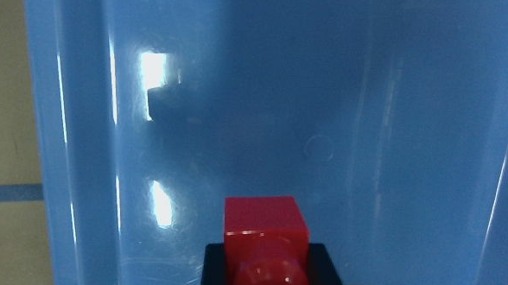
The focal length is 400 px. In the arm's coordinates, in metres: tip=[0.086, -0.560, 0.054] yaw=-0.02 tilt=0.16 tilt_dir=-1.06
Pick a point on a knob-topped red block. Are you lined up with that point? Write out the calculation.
Knob-topped red block: pixel (264, 228)
Where the gripper would land: (264, 267)
Error right in the image ≈ -0.001 m
Error up in the image ≈ 0.021 m
Image right, in the arm's axes = (cos(yaw), sin(yaw)) = (cos(-0.02), sin(-0.02)) = (1.000, -0.020)
Image up, in the arm's axes = (-sin(yaw), cos(yaw)) = (0.020, 1.000)
Move = error right · image right + error up · image up = -0.001 · (1.000, -0.020) + 0.021 · (0.020, 1.000) = (-0.001, 0.021) m
Target = tip + move = (0.086, -0.560) + (-0.001, 0.021) = (0.085, -0.539) m
Length of the move = √((-0.001)² + 0.021²) = 0.021 m
Lined up (within 0.02 m)? 0.021 ≥ 0.02, so no
